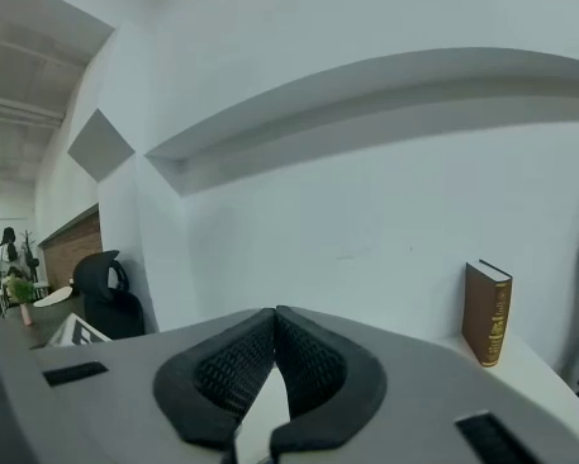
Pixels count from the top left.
Can you tell me whether the surface at <222, 303> or the surface at <317, 209> is closer to the camera?
Options: the surface at <222, 303> | the surface at <317, 209>
=> the surface at <317, 209>
Measure how far the surface at <281, 297> and the surface at <317, 209> are from each other.
Options: 428mm | 624mm | 293mm
=> 293mm
Pick the farther one: the surface at <288, 79> or the surface at <314, 99>.
Options: the surface at <288, 79> | the surface at <314, 99>
=> the surface at <314, 99>
The surface at <209, 190> is how far from the camera?
Options: 1346mm | 2831mm | 640mm
=> 640mm
From where this photo was taken, how far away is the surface at <156, 69>?
Options: 256mm | 490mm | 134mm | 70mm
=> 490mm
